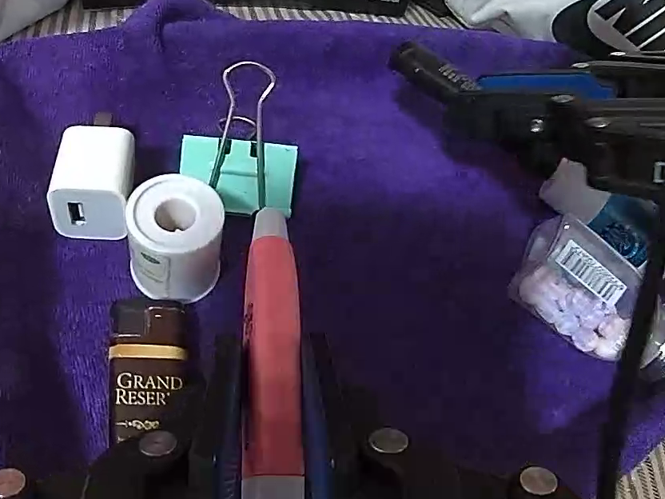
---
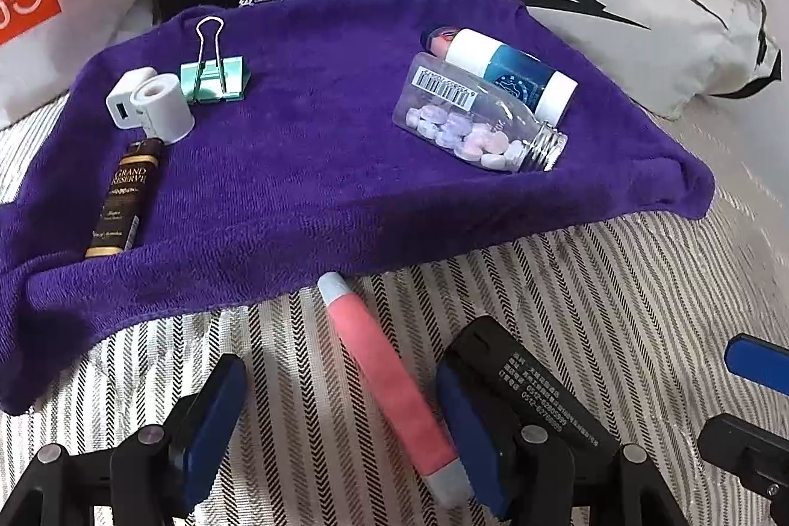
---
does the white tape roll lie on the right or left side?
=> left
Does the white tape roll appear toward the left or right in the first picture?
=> left
